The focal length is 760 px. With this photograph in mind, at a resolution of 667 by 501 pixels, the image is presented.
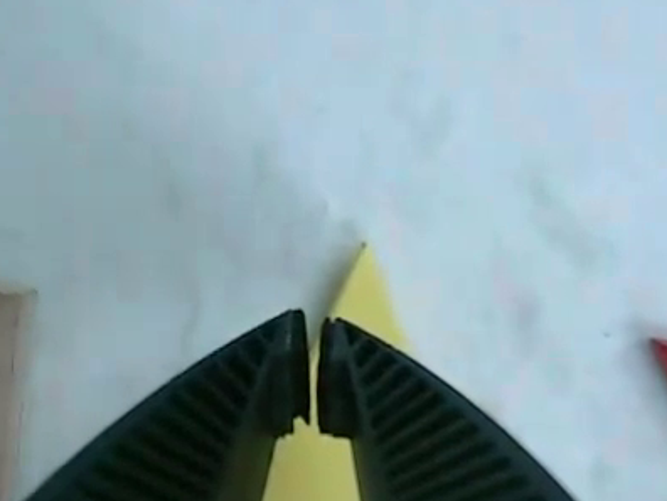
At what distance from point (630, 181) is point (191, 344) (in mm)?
94

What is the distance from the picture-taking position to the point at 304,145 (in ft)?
0.50

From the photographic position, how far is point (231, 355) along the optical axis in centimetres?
11.7

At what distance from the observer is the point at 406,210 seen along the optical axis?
0.496 ft

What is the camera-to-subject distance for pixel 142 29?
15.1cm

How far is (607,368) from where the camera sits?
152mm

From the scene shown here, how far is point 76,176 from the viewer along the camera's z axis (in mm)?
155

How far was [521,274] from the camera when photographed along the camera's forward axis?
151 millimetres

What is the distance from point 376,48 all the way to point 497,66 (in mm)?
24

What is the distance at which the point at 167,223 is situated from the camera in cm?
15.5

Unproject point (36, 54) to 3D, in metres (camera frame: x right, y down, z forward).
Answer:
(-0.060, -0.039, 0.153)

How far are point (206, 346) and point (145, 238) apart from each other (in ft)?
0.08

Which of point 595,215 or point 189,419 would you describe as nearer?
point 189,419

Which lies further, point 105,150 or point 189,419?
point 105,150

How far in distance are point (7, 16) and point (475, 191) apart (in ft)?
0.33

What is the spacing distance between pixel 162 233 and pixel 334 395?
57mm

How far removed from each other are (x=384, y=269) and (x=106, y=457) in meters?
0.07

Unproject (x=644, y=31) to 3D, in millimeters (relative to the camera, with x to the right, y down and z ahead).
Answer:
(60, -42, 144)

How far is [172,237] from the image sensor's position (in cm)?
15.6

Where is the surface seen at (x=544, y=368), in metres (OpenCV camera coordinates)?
(0.043, 0.024, 0.153)
